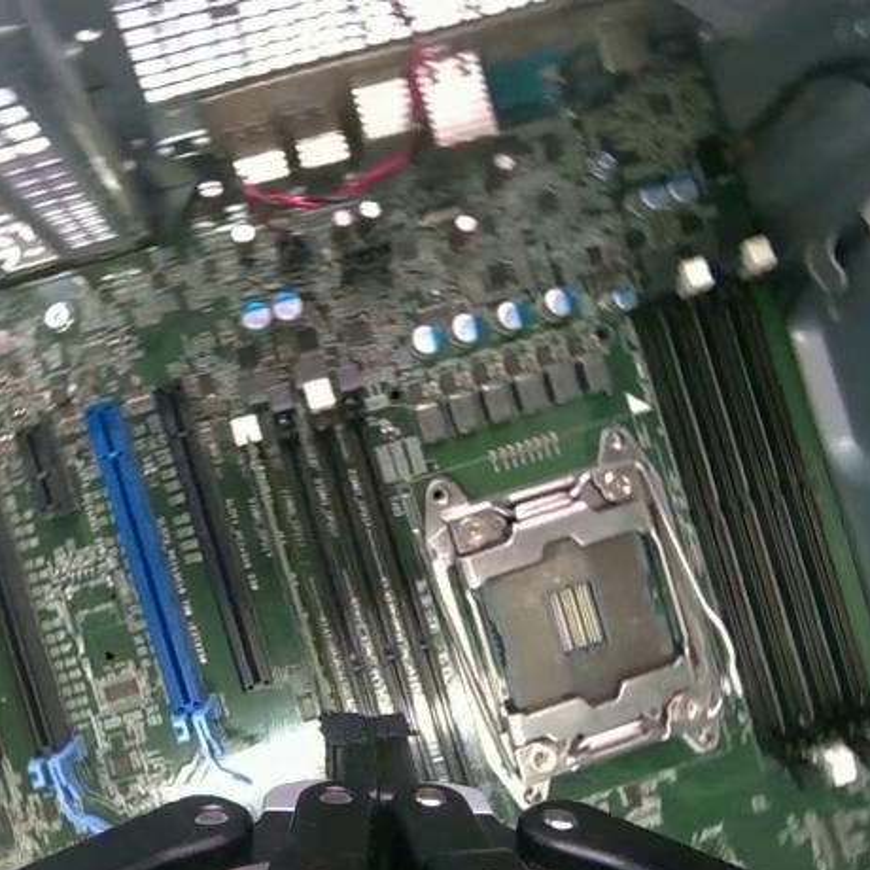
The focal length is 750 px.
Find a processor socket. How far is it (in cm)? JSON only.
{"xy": [581, 625], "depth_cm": 22.2}
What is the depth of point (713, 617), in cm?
21.9
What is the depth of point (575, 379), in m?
0.224
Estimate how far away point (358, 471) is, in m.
0.219
